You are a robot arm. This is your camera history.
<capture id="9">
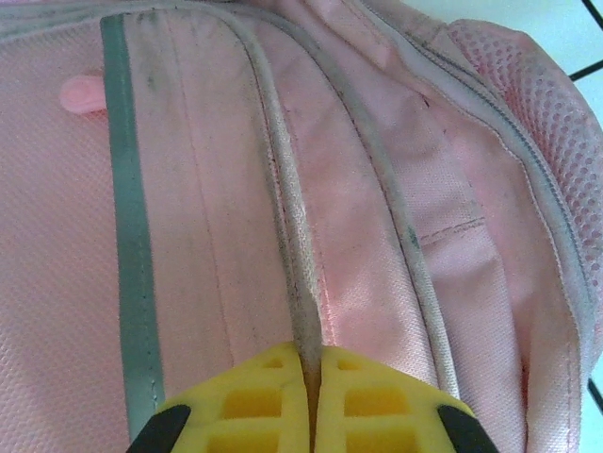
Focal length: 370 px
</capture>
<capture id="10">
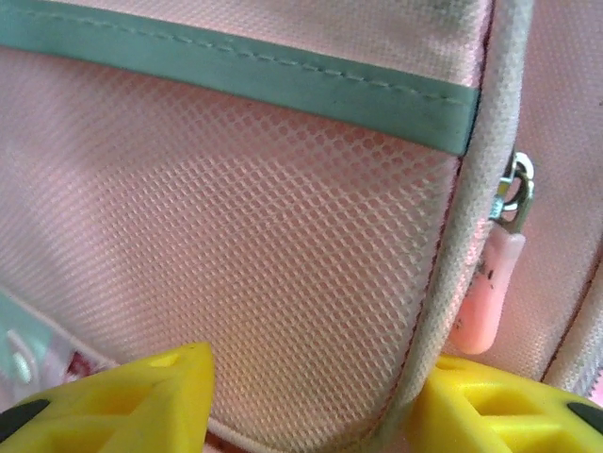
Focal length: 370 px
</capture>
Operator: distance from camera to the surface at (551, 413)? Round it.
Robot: 6cm
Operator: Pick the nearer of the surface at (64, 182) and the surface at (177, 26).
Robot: the surface at (177, 26)
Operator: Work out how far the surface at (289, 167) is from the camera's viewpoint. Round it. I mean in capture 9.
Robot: 10cm
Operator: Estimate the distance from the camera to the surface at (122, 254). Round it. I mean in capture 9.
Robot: 11cm
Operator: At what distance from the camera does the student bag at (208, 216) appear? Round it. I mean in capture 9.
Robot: 11cm
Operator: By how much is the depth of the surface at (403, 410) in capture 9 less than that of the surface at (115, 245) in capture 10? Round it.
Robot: 3cm
